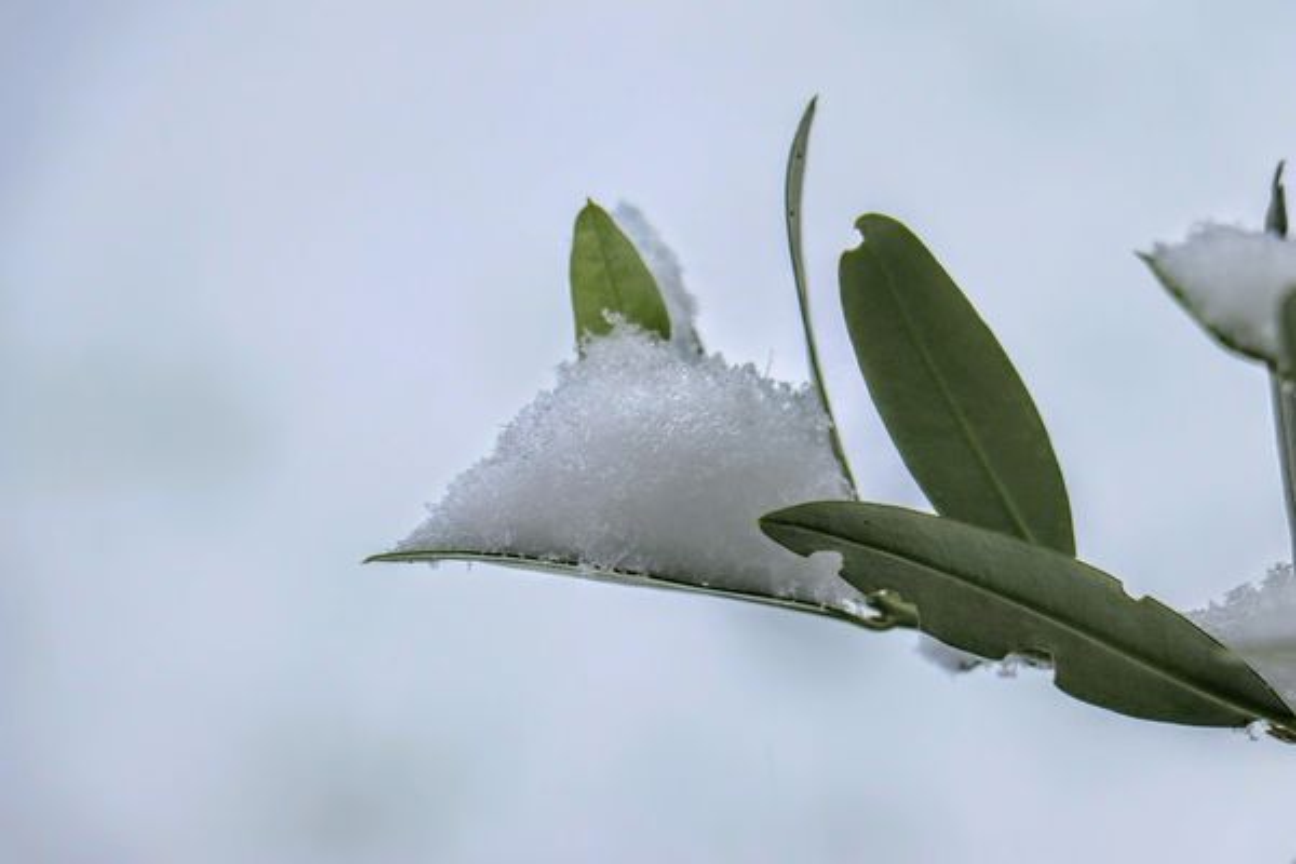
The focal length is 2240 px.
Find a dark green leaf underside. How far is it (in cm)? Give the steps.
Position in the image: (798, 273)
Edges: (811, 100), (854, 489)
Apparent size = √((854 − 811)² + (489 − 100)²) = 391 px
Real size ≈ 3.5 cm
Distance = focal length × real size ÷ apparent size = 2240 × 3.5 ÷ 391 = 20.1 cm
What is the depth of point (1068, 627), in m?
0.177
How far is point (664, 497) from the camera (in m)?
0.186
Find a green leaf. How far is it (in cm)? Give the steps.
Position in the image: (653, 579)
Edges: (368, 558), (912, 618)
Apparent size = √((912 − 368)² + (618 − 558)²) = 547 px
Real size ≈ 4.8 cm
Distance = focal length × real size ÷ apparent size = 2240 × 4.8 ÷ 547 = 19.7 cm
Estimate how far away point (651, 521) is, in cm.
18.5
